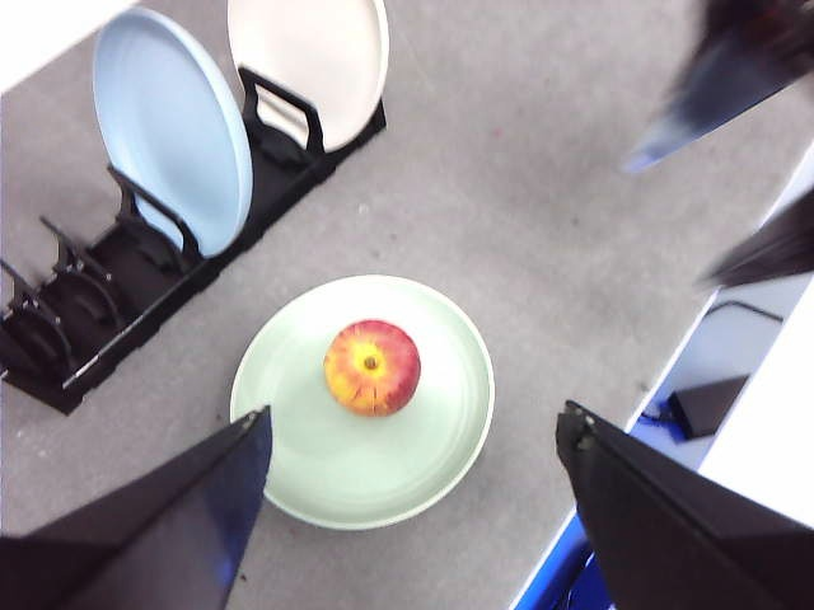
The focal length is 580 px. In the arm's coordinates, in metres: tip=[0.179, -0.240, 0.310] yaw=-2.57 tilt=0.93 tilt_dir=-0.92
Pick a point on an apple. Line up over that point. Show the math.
Apple: pixel (372, 366)
Going straight down, the gripper lands at: (466, 591)
Offset right in the image ≈ -0.056 m
Offset up in the image ≈ 0.135 m
Image right, in the arm's axes = (cos(yaw), sin(yaw)) = (cos(-2.57), sin(-2.57)) = (-0.841, -0.541)
Image up, in the arm's axes = (-sin(yaw), cos(yaw)) = (0.541, -0.841)
Move = offset right * image right + offset up * image up = -0.056 * (-0.841, -0.541) + 0.135 * (0.541, -0.841) = (0.120, -0.083) m
Goal = tip + move = (0.179, -0.240) + (0.120, -0.083) = (0.299, -0.323) m
Distance to move = sqrt(0.120^2 + (-0.083)^2) = 0.146 m
Lined up before the move (within 0.02 m)? 0.146 >= 0.02, so no
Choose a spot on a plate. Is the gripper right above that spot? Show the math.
Plate: pixel (319, 472)
Going straight down, the gripper lands at: (466, 591)
Offset right in the image ≈ -0.105 m
Offset up in the image ≈ 0.081 m
Image right, in the arm's axes = (cos(yaw), sin(yaw)) = (cos(-2.57), sin(-2.57)) = (-0.841, -0.541)
Image up, in the arm's axes = (-sin(yaw), cos(yaw)) = (0.541, -0.841)
Move = offset right * image right + offset up * image up = -0.105 * (-0.841, -0.541) + 0.081 * (0.541, -0.841) = (0.132, -0.011) m
Goal = tip + move = (0.179, -0.240) + (0.132, -0.011) = (0.311, -0.251) m
Distance to move = sqrt(0.132^2 + (-0.011)^2) = 0.132 m
Lined up (within 0.02 m)? 0.132 >= 0.02, so no
